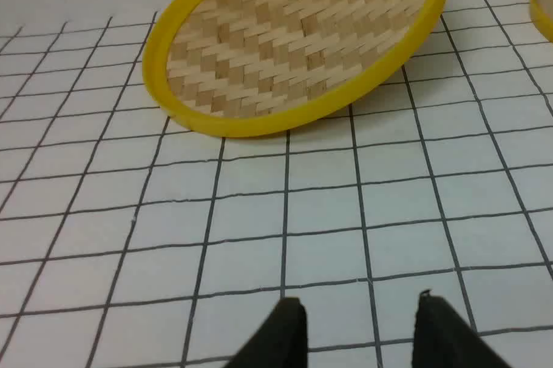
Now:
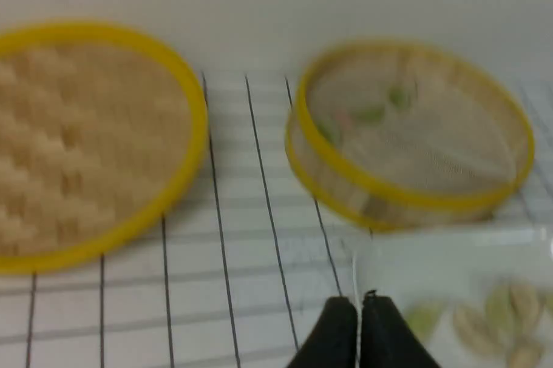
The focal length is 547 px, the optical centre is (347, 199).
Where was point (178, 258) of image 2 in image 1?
[432, 123]
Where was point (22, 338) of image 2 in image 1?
[279, 190]
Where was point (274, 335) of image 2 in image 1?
out of view
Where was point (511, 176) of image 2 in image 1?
out of view
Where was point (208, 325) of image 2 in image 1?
[478, 176]
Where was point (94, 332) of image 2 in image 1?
[351, 185]
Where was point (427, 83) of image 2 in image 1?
out of view
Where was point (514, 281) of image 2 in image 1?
out of view
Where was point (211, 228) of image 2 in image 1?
[465, 98]
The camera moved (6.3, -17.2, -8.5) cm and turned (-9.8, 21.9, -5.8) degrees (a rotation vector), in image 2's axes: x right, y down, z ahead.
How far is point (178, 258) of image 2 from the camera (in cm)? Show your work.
Match in image 1: (432, 123)
Lens distortion: small
Without the rotation = (432, 123) rotated by (9.8, -21.9, 5.8) degrees = (232, 20)
Parallax in y = 20 - 258 = -238 px
Pixels from centre = 20 - 199 = -179 px
Depth = (focal length * move down - pixels from centre * move ahead) / parallax = (547 * (-17.2) - (-179) * (-8.5)) / (-238) = (-9408.4 - 1521.5) / (-238) = -10929.9 / (-238) = 45.9 cm
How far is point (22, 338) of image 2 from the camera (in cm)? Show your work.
Match in image 1: (279, 190)
Lens distortion: small
Without the rotation = (279, 190) rotated by (9.8, -21.9, 5.8) degrees = (47, 67)
Parallax in y = 67 - 338 = -271 px
Pixels from centre = 67 - 199 = -132 px
Depth = (focal length * move down - pixels from centre * move ahead) / parallax = (547 * (-17.2) - (-132) * (-8.5)) / (-271) = (-9408.4 - 1122) / (-271) = -10530.4 / (-271) = 38.9 cm
